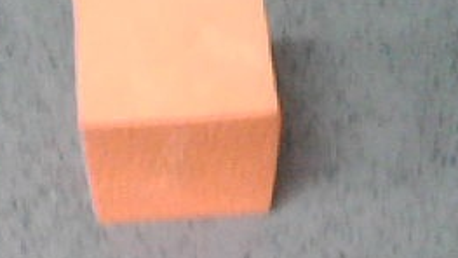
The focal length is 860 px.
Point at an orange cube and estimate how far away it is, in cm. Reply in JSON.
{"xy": [178, 110], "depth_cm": 24.1}
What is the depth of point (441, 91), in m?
0.316
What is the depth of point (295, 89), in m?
0.319
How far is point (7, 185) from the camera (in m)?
0.302
